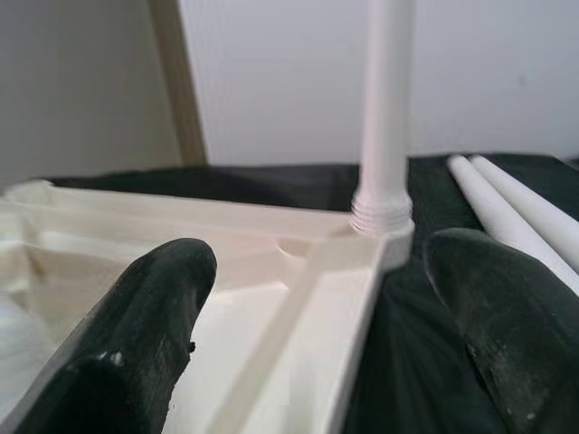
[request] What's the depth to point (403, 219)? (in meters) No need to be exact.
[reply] 0.26 meters
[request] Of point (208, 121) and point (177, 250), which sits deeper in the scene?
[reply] Point (208, 121)
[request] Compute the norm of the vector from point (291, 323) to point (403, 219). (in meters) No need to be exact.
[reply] 0.11 meters
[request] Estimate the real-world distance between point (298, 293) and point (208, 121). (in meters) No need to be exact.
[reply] 0.43 meters
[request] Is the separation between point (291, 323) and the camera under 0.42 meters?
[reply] Yes
